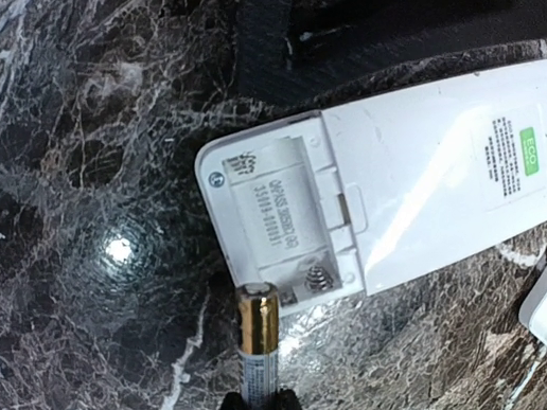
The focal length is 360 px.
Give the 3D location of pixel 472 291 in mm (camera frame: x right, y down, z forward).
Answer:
(78, 33, 125)

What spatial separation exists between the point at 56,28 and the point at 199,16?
0.151 feet

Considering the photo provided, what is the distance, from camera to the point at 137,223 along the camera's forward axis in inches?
4.19

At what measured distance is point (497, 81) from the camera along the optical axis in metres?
0.090

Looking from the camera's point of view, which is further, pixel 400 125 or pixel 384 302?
pixel 384 302

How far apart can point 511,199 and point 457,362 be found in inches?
3.02

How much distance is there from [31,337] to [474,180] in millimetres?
163

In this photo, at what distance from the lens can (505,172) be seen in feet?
0.316

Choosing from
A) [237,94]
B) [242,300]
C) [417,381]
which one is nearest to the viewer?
[242,300]

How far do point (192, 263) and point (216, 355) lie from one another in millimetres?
36

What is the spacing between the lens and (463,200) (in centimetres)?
9.7

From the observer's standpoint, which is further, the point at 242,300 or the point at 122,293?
the point at 122,293

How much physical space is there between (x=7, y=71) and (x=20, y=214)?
4.8 centimetres

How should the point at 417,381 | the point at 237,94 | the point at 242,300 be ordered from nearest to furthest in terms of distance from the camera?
the point at 242,300, the point at 237,94, the point at 417,381

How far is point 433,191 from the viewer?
0.313 ft

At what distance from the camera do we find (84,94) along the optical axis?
3.79 inches

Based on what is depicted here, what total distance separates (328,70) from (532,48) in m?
0.098

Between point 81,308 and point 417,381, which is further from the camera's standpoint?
point 417,381

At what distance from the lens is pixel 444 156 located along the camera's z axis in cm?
9.3

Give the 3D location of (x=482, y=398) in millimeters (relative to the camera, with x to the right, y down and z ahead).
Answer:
(105, 94, 141)

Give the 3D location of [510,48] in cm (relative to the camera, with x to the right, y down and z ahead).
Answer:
(8.8, -5.7, 10.6)

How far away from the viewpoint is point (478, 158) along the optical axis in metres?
0.094

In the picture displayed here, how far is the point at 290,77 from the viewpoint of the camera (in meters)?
0.079
